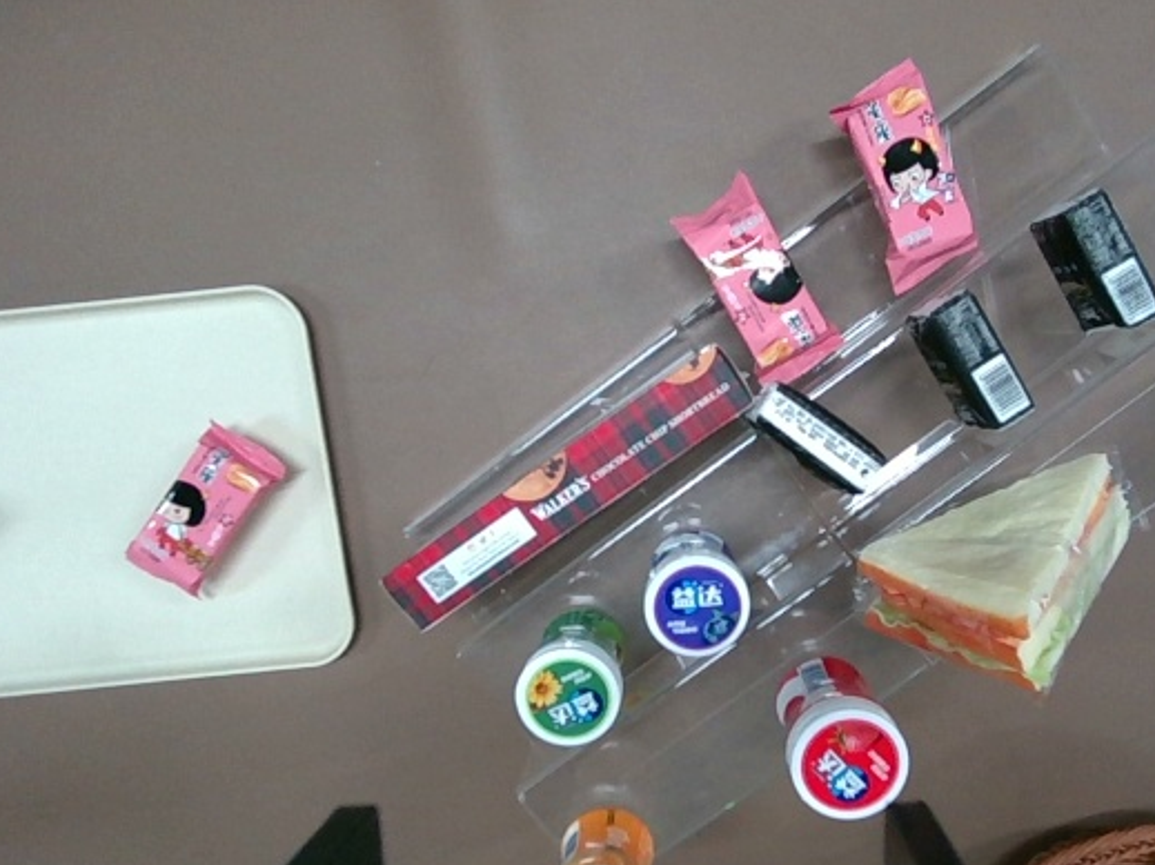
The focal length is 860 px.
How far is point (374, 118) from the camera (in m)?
0.561
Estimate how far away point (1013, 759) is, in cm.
63.4
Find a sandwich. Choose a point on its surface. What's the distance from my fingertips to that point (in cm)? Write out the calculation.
Where the fingertips would meet: pixel (641, 811), depth ~ 15.5 cm
Sandwich: pixel (989, 583), depth ~ 37.4 cm
Forward = object depth - fingertip depth = 37.4 - 15.5 = 21.9 cm
Right of the fingertips ~ 13.8 cm
Down from the fingertips ~ -2.4 cm
Distance = sqrt(forward**2 + right**2 + down**2) = sqrt(21.9**2 + 13.8**2 + (-2.4)**2) = 26.0 cm
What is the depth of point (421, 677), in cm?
61.9
